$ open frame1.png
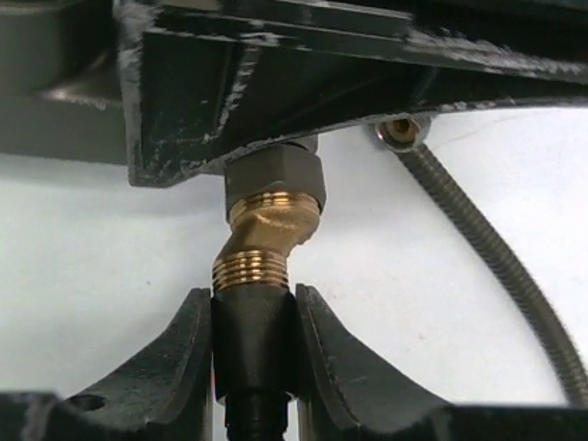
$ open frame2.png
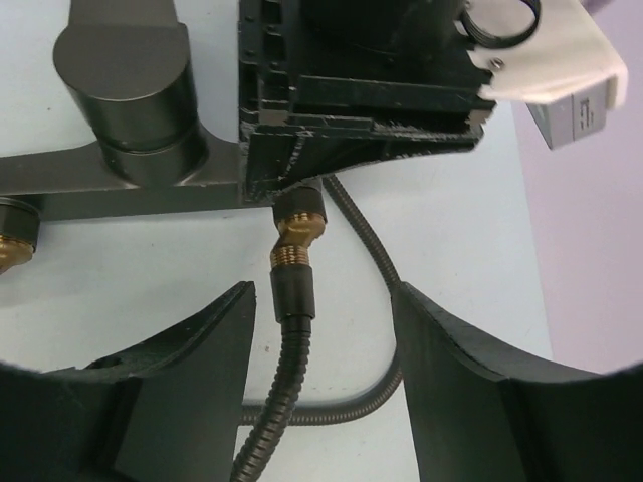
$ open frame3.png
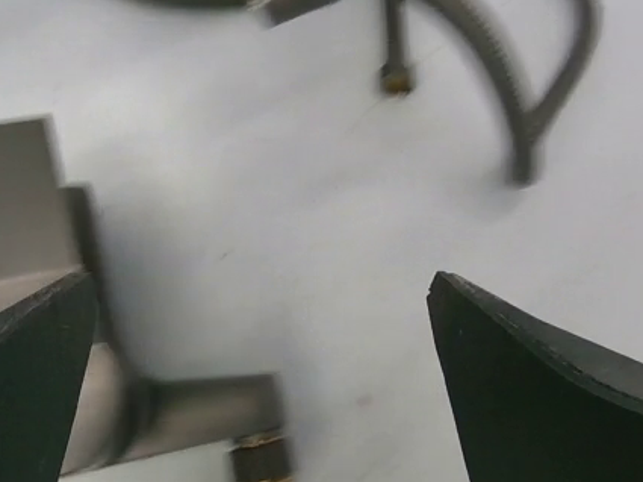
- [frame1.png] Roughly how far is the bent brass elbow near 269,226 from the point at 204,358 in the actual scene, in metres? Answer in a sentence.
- The distance is about 0.044 m.
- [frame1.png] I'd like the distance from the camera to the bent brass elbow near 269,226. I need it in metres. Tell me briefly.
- Close to 0.139 m.
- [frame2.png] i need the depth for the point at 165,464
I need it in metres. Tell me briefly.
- Somewhere near 0.073 m.
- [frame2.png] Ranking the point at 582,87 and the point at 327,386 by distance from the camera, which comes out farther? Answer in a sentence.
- The point at 327,386 lies farther out.
